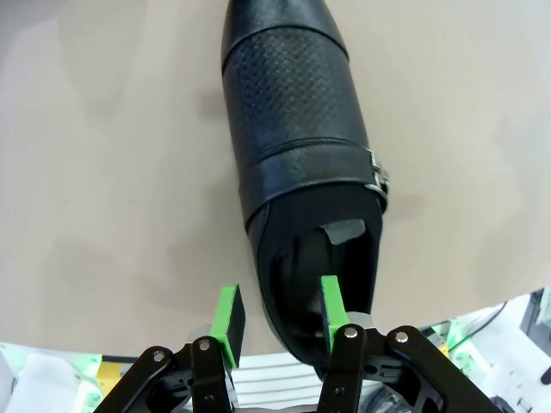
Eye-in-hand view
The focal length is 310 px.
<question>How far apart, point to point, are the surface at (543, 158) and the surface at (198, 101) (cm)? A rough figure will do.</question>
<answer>37 centimetres</answer>
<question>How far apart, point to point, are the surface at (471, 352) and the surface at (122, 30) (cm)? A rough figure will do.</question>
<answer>68 centimetres</answer>
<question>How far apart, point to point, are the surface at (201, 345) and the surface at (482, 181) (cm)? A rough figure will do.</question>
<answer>29 centimetres</answer>
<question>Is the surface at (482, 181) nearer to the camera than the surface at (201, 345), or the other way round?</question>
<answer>I'd say the surface at (201, 345).</answer>
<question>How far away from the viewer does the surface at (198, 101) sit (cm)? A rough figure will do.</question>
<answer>It's 21 centimetres away.</answer>
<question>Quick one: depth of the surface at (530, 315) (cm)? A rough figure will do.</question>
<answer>Around 52 centimetres.</answer>
